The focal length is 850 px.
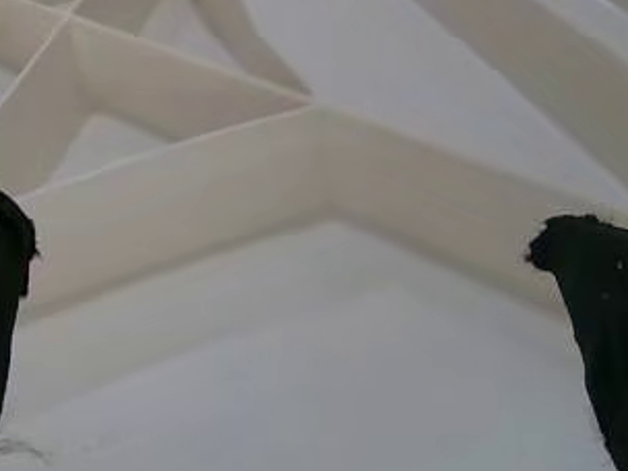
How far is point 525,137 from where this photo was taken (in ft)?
0.69

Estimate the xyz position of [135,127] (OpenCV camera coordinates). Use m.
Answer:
(-0.049, -0.029, 0.224)

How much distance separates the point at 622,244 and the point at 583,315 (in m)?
0.01

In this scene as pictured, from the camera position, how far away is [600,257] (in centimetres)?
9.5

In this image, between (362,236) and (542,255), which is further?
(362,236)

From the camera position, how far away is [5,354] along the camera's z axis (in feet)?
0.30

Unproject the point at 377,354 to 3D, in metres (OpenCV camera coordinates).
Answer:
(0.012, 0.022, 0.166)

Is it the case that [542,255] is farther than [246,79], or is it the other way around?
[246,79]

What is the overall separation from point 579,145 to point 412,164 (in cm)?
5.2

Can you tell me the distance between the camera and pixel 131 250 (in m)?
0.18

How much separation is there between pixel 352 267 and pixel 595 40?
0.284 feet

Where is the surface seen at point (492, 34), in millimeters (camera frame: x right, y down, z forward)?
(50, -56, 234)

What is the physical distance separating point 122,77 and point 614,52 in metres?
0.12

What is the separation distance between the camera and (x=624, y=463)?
9.2cm

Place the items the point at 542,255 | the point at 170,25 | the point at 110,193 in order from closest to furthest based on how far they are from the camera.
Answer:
1. the point at 542,255
2. the point at 110,193
3. the point at 170,25

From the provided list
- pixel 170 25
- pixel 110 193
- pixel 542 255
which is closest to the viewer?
pixel 542 255

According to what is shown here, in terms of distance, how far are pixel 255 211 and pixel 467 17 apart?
9.7 centimetres

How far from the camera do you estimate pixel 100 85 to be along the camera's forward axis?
0.23 m

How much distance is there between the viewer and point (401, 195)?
184mm

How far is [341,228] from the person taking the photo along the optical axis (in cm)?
19.1

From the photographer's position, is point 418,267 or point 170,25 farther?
point 170,25

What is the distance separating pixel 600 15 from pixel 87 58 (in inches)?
5.45

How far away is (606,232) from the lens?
0.315ft
